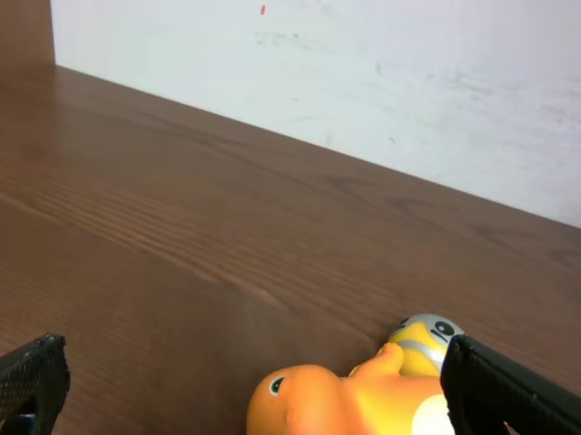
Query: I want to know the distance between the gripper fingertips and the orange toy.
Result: 14.8 cm from the fingertips.
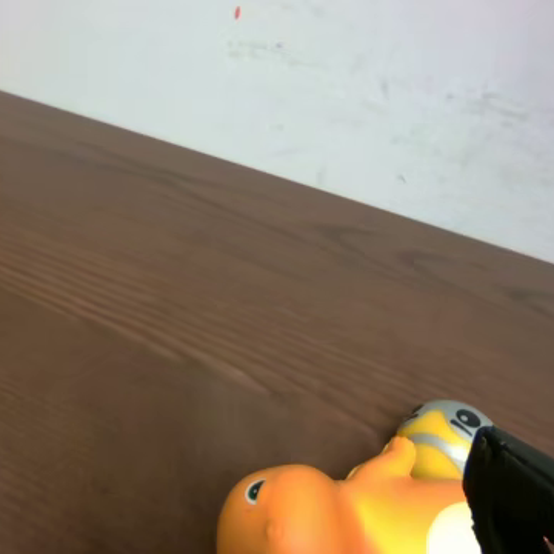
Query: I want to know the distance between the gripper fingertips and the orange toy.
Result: 14.8 cm from the fingertips.
